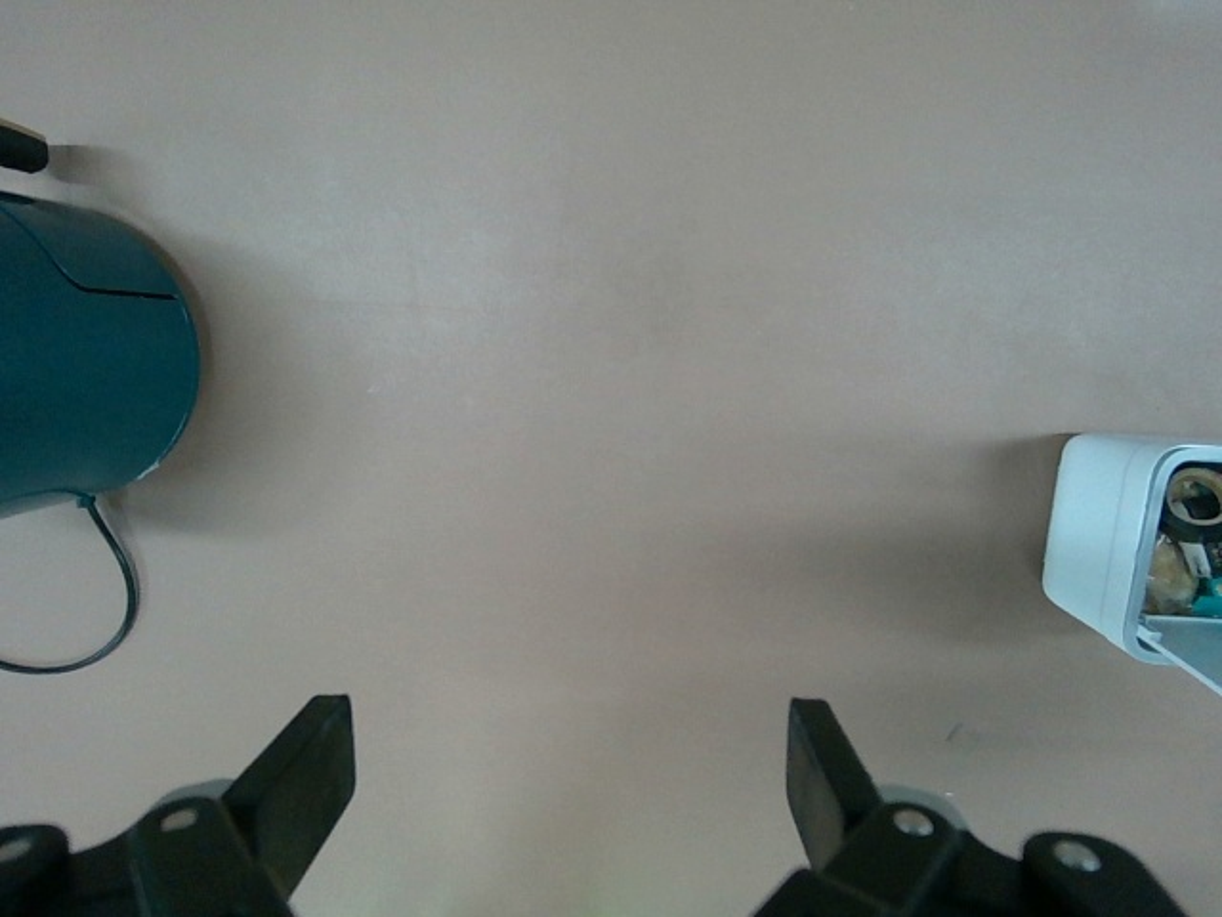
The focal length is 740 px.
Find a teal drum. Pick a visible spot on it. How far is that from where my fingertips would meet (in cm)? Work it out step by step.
Where the fingertips would meet: pixel (570, 746), depth ~ 16.4 cm
Teal drum: pixel (100, 348), depth ~ 48.0 cm
Ahead = object depth - fingertip depth = 48.0 - 16.4 = 31.6 cm
Right of the fingertips ~ -32.8 cm
Down from the fingertips ~ -14.0 cm
Distance = sqrt(ahead**2 + right**2 + down**2) = sqrt(31.6**2 + (-32.8)**2 + (-14.0)**2) = 47.6 cm
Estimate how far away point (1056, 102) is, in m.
0.552
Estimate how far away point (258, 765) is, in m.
0.137
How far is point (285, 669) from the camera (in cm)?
64.5
